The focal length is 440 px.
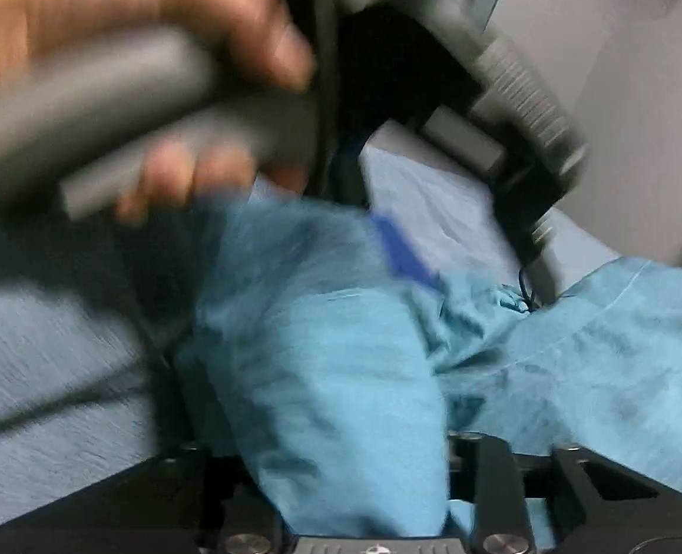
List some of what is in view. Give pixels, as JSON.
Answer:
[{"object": "black cable", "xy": [22, 414]}]

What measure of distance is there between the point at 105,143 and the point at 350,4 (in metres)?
0.09

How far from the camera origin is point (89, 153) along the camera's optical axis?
0.11m

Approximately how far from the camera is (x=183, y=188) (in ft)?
0.43

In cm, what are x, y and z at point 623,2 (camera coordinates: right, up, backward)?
(153.3, 162.7, -173.4)

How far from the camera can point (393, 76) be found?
0.14 metres

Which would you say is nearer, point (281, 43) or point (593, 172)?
point (281, 43)

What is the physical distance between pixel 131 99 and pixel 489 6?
6.832 ft

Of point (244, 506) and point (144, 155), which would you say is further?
point (144, 155)

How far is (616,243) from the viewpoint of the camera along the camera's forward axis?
1850 mm

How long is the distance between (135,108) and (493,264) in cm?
49.5

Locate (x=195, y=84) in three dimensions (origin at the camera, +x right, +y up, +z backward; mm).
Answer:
(-46, 61, -123)

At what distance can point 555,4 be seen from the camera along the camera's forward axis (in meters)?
1.70

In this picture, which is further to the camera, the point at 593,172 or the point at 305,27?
the point at 593,172

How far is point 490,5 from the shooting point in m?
1.65

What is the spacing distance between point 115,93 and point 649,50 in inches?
101.03

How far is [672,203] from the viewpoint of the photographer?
1.59 meters

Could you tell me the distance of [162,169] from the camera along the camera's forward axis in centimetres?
12.5
